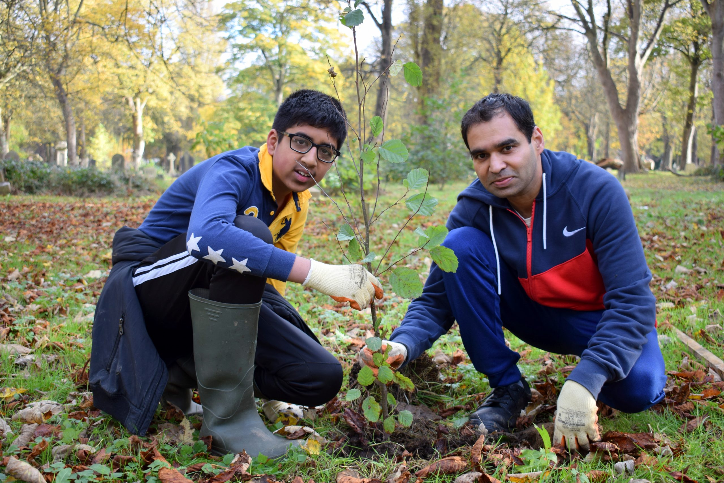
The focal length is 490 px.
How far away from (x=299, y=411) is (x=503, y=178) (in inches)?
54.7

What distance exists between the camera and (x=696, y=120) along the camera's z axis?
2886cm

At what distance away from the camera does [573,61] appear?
938 inches

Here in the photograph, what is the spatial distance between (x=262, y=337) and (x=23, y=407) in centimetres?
106

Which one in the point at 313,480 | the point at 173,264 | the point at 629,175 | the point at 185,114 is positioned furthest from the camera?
the point at 185,114

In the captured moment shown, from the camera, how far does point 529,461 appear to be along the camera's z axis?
1.67m

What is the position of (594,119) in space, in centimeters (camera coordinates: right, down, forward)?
(1583, -830, 3359)

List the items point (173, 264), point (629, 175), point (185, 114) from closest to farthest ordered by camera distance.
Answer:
point (173, 264), point (629, 175), point (185, 114)

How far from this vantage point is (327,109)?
211 centimetres

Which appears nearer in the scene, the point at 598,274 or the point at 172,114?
the point at 598,274

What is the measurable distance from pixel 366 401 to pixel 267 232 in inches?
28.0

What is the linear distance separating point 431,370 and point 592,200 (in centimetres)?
108

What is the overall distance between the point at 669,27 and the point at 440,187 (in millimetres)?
10739

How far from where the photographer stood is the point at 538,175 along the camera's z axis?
213cm

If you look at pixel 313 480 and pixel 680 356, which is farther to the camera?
pixel 680 356

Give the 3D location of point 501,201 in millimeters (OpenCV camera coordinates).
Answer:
(624, -181, 2205)

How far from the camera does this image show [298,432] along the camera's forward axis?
2016mm

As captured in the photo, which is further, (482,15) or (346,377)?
(482,15)

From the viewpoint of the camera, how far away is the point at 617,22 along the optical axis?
20.7 metres

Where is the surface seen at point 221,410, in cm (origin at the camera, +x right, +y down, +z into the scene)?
(-52, 63, 184)

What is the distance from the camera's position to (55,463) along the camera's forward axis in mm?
1609

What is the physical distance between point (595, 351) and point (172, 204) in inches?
71.8

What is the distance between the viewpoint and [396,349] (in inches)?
75.2
